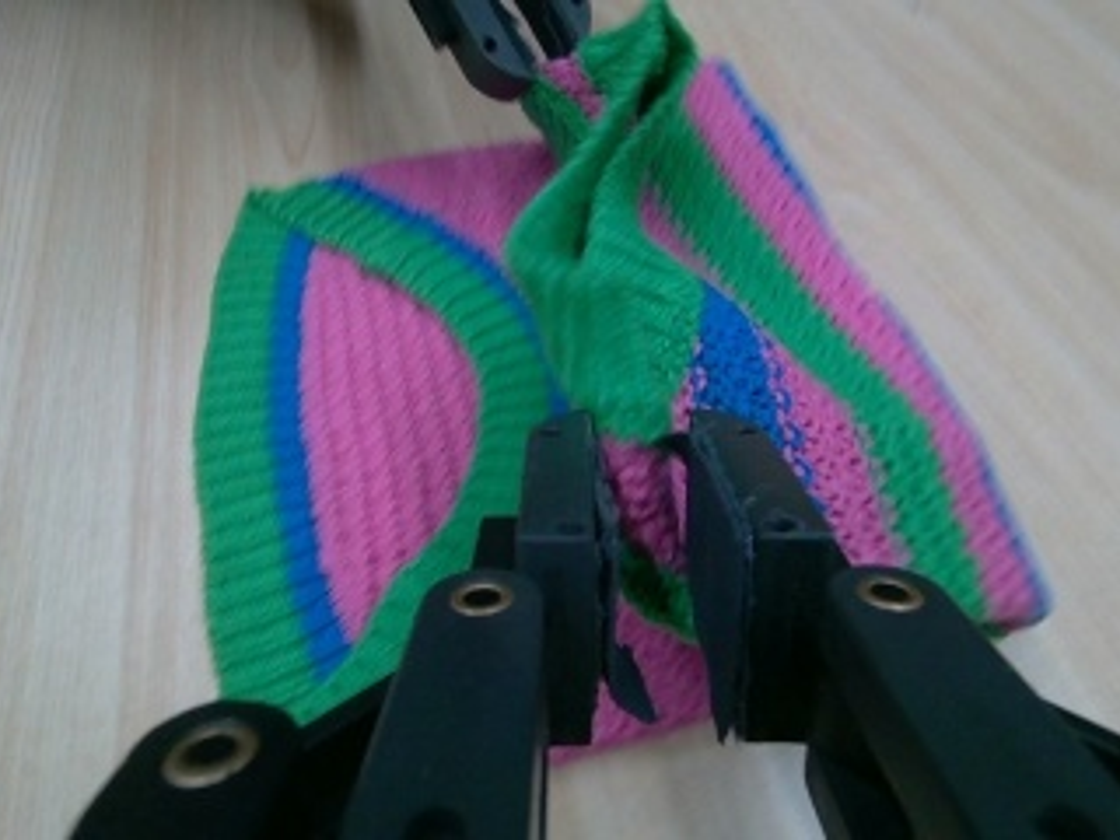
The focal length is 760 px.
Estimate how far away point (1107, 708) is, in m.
0.149
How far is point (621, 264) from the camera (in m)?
0.145
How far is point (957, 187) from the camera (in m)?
0.230
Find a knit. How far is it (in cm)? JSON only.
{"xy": [603, 271], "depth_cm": 14.0}
